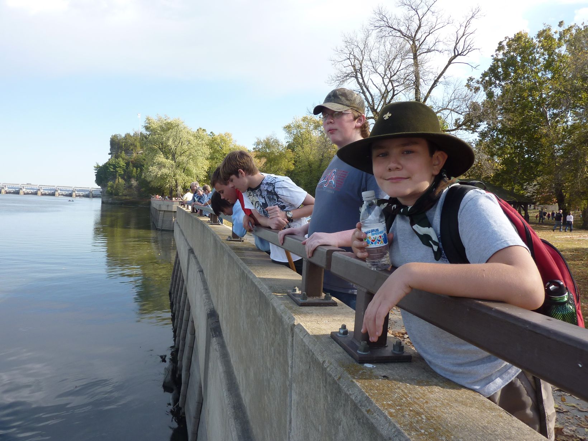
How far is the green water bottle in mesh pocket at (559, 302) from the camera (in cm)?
139.5
